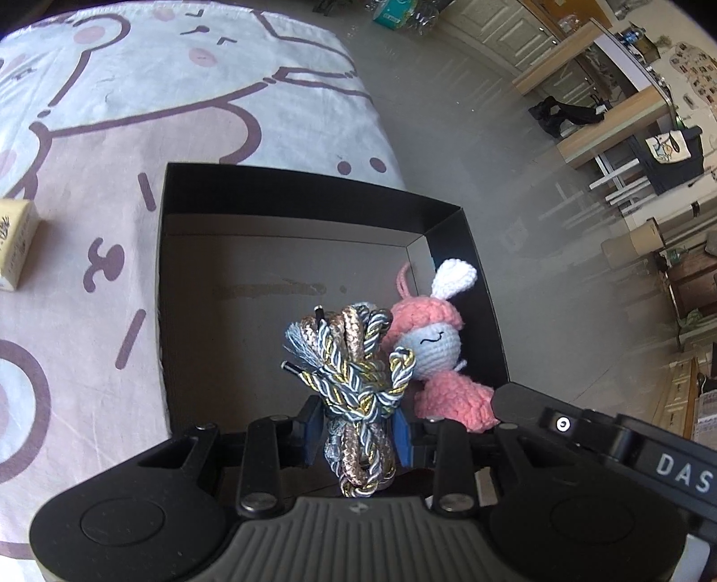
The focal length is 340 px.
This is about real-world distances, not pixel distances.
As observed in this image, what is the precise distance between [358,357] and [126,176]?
205mm

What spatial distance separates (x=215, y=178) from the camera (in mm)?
147

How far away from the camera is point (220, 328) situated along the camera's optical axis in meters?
0.187

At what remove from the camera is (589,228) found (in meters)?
1.172

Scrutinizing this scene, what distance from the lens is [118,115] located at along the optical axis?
0.180 meters

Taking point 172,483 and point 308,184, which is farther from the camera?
point 308,184

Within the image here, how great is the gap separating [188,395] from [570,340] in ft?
2.890

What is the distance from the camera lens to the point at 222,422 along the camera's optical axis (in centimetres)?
17.3

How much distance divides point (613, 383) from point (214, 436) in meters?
1.216

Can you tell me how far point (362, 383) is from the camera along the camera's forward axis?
13.5 cm

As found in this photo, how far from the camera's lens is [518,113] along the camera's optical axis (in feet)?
3.936

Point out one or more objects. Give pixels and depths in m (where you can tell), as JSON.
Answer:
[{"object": "black open box", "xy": [287, 188], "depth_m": 0.172}, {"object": "small cream box", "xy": [16, 244]}]

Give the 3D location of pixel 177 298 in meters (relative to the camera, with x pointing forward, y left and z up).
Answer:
(0.177, 0.106, 0.017)

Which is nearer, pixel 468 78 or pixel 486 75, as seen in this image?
pixel 468 78

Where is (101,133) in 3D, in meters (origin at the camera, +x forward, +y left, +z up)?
(0.170, 0.201, 0.152)

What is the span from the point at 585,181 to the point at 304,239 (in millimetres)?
1943

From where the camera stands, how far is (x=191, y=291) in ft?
0.597

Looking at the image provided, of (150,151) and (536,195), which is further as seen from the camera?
(536,195)
